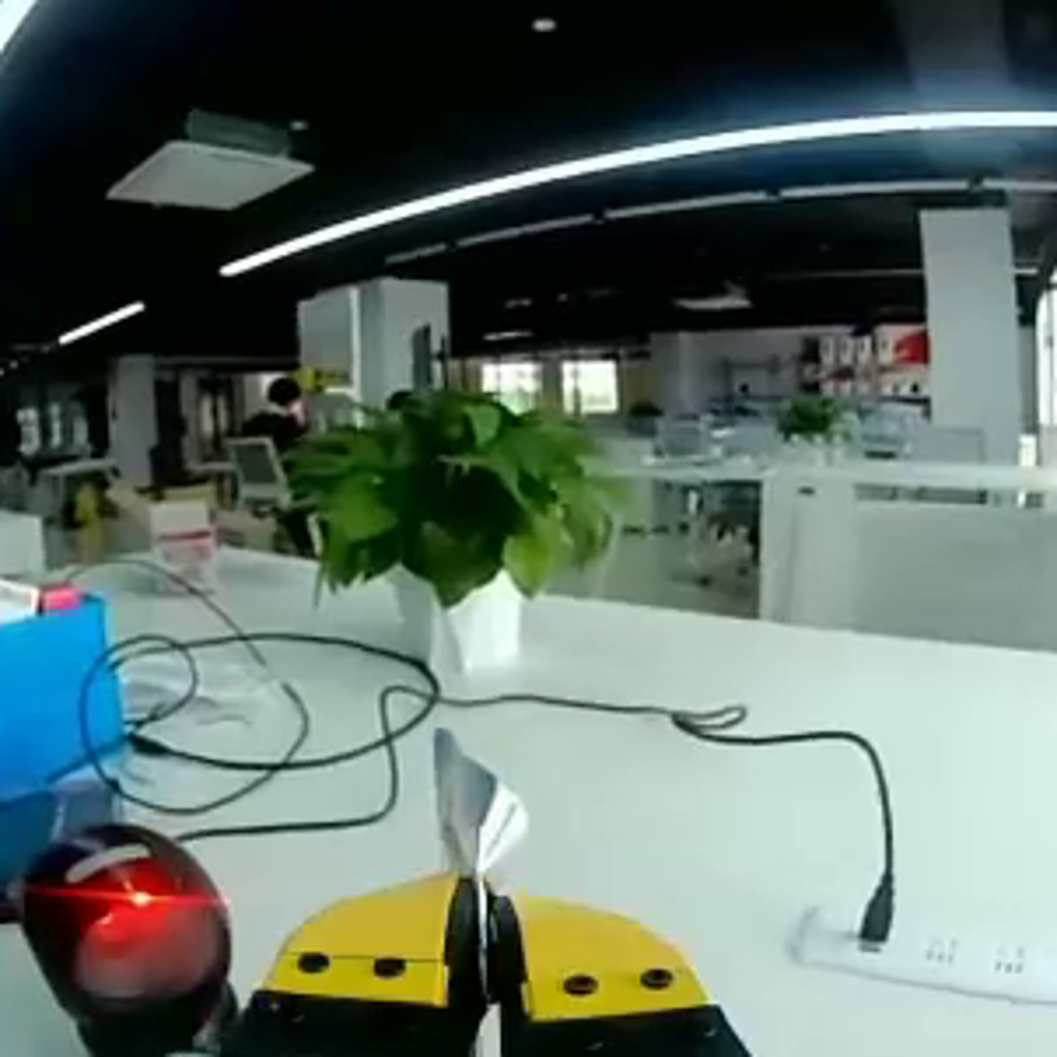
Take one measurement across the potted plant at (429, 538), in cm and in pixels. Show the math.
Actual size: about 31.3 cm
Endpoints: (322, 576), (600, 480)
Size in the image = sqrt((600 - 322)^2 + (576 - 480)^2) = 294 px
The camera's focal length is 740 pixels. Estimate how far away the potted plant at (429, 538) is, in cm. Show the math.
Depth = focal length * actual size / size in the image = 740 * 31.3 / 294 = 78.8 cm
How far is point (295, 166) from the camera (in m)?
3.619
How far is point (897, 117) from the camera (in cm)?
299.9
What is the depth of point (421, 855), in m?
0.463
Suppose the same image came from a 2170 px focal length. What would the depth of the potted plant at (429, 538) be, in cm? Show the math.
Depth = focal length * actual size / size in the image = 2170 * 31.3 / 294 = 231.0 cm
